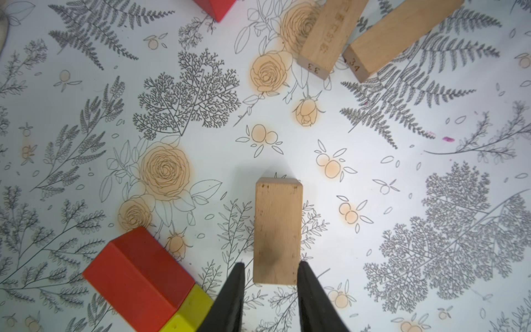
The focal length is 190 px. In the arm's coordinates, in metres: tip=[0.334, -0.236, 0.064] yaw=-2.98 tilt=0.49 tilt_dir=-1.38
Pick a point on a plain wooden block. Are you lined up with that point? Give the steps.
Plain wooden block: pixel (278, 230)
Going straight down, the gripper lands at: (268, 253)
Gap right in the picture ≈ 0.005 m
Gap up in the picture ≈ 0.014 m
Picture right, in the arm's axes = (cos(yaw), sin(yaw)) = (cos(-2.98), sin(-2.98)) = (-0.987, -0.161)
Picture up, in the arm's axes = (-sin(yaw), cos(yaw)) = (0.161, -0.987)
Move = gap right · picture right + gap up · picture up = 0.005 · (-0.987, -0.161) + 0.014 · (0.161, -0.987) = (-0.003, -0.015) m
Target = tip + move = (0.334, -0.236) + (-0.003, -0.015) = (0.331, -0.251) m
Distance to move = √((-0.003)² + (-0.015)²) = 0.015 m
Lined up (within 0.02 m)? 0.015 < 0.02, so yes
